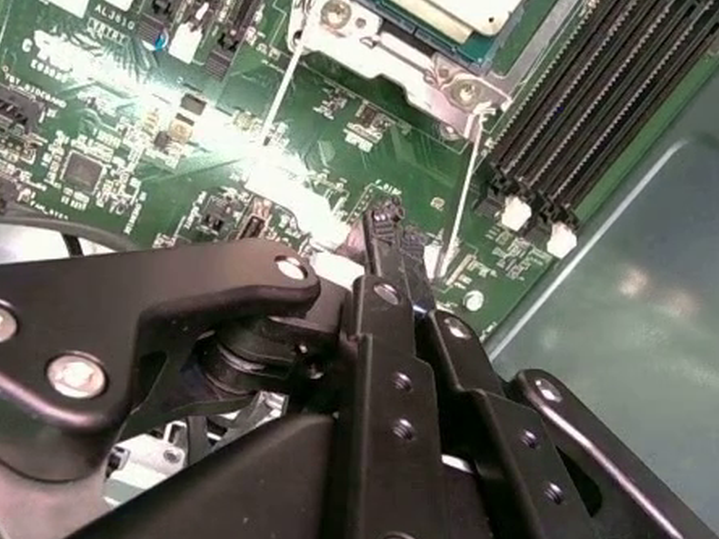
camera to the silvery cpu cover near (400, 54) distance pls The silvery cpu cover near (400, 54) sits about 19.3 cm away.
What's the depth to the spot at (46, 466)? Looks like 6.6 cm.
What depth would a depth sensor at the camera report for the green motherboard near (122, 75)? I'd say 19.7 cm.
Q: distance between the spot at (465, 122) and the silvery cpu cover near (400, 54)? Estimated: 2.8 cm.
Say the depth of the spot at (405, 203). Roughly 22.5 cm.
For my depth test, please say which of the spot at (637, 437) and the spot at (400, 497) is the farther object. the spot at (637, 437)
